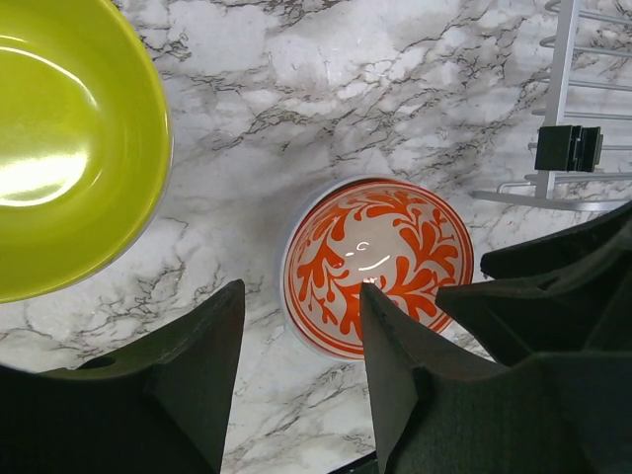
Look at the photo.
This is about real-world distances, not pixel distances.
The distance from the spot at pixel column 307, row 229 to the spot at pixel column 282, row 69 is 111 millimetres.
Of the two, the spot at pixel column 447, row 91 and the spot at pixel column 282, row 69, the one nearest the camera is the spot at pixel column 282, row 69.
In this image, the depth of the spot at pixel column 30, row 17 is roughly 138 millimetres.
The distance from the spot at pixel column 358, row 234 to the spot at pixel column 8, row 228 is 190 millimetres.
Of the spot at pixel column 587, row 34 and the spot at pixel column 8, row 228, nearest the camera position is the spot at pixel column 8, row 228.
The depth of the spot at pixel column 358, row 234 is 267 millimetres.
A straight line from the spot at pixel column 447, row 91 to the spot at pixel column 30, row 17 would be 265 millimetres long.
